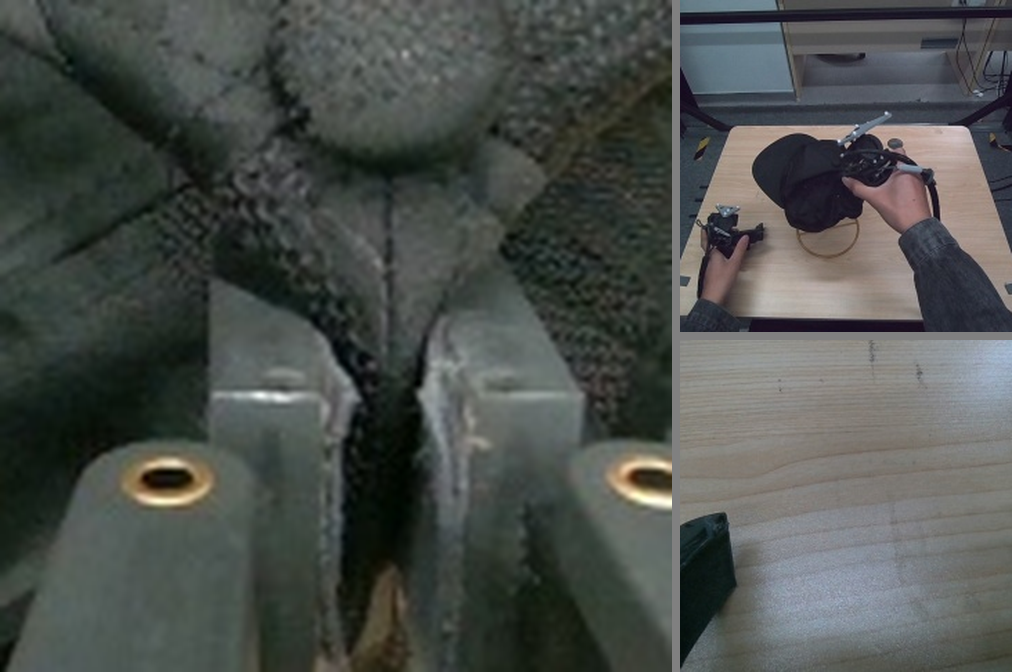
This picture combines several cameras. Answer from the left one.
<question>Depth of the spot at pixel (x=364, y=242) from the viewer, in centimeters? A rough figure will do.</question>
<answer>9 cm</answer>
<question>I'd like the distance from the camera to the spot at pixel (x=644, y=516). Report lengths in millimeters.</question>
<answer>73 mm</answer>
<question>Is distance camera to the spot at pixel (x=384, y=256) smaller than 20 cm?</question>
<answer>Yes</answer>
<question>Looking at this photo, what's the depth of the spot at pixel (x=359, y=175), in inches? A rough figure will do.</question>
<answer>4 in</answer>
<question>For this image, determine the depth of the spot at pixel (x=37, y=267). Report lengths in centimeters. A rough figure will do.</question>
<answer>11 cm</answer>
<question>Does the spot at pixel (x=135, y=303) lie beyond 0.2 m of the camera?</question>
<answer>No</answer>
